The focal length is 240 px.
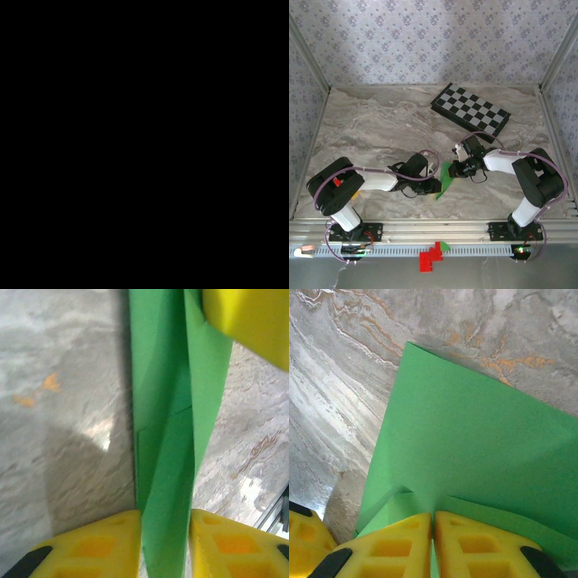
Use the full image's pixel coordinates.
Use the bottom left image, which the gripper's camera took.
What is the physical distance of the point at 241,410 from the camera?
13.2cm

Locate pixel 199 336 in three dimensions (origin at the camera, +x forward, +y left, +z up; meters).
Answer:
(0.081, -0.019, 0.034)

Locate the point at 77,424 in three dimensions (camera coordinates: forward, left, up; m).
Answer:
(0.068, 0.019, 0.003)

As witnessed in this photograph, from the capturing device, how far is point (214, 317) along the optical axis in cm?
7.7

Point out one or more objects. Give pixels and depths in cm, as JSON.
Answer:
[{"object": "green paper", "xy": [163, 409], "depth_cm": 8.6}]

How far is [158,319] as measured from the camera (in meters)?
0.073

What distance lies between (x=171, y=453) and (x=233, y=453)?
64mm

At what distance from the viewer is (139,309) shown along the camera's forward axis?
6.9cm

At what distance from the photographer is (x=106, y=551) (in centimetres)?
7.0

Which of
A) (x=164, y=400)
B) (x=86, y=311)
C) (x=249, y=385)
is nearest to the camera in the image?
(x=86, y=311)

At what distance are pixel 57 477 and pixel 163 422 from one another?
41 mm

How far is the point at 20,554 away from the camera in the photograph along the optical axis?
6.7cm

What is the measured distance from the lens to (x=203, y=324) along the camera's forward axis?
81 mm

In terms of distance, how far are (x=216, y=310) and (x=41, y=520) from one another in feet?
0.277

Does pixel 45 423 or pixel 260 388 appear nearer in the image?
pixel 45 423

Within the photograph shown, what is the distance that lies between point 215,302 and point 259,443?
0.389 feet

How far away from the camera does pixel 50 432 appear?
0.064m

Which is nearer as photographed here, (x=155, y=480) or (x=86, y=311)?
(x=86, y=311)
